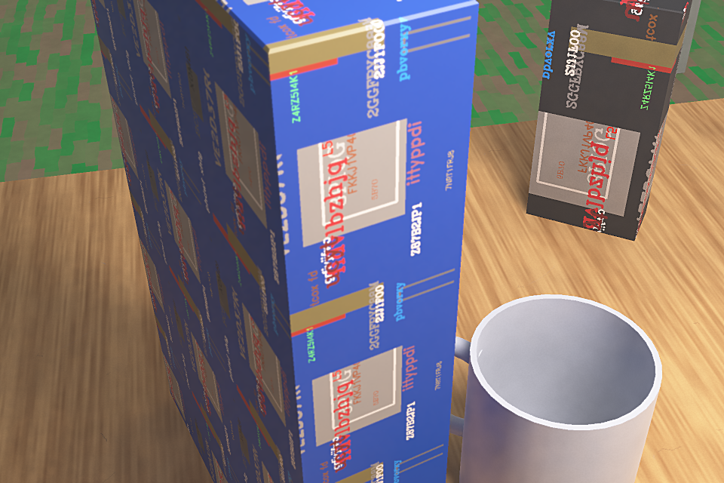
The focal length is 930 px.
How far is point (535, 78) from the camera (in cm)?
213.6
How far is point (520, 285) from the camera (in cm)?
63.4
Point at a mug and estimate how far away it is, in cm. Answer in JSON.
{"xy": [556, 383], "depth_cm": 51.2}
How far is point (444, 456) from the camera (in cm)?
34.7
